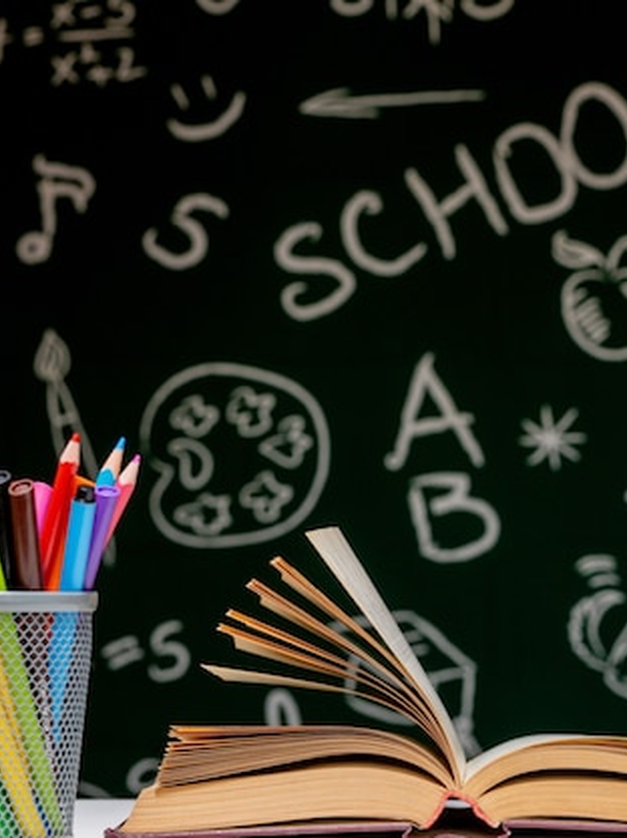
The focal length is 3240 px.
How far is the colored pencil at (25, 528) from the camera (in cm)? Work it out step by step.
Opposite edges: (20, 479), (30, 590)
Actual size across the line of sight ≈ 5.1 cm
Apparent size = √((30 − 20)² + (590 − 479)²) = 111 px
Distance = focal length × actual size ÷ apparent size = 3240 × 5.1 ÷ 111 = 148.9 cm
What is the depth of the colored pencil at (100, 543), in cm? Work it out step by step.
Opposite edges: (106, 486), (94, 588)
Actual size across the line of sight ≈ 4.7 cm
Apparent size = √((106 − 94)² + (588 − 486)²) = 103 px
Distance = focal length × actual size ÷ apparent size = 3240 × 4.7 ÷ 103 = 147.8 cm
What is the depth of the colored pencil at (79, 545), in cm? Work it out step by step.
Opposite edges: (86, 485), (70, 592)
Actual size across the line of sight ≈ 4.9 cm
Apparent size = √((86 − 70)² + (592 − 485)²) = 108 px
Distance = focal length × actual size ÷ apparent size = 3240 × 4.9 ÷ 108 = 147.0 cm
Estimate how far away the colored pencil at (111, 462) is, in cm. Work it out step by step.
Opposite edges: (125, 437), (96, 486)
Actual size across the line of sight ≈ 2.6 cm
Apparent size = √((125 − 96)² + (486 − 437)²) = 57 px
Distance = focal length × actual size ÷ apparent size = 3240 × 2.6 ÷ 57 = 147.8 cm
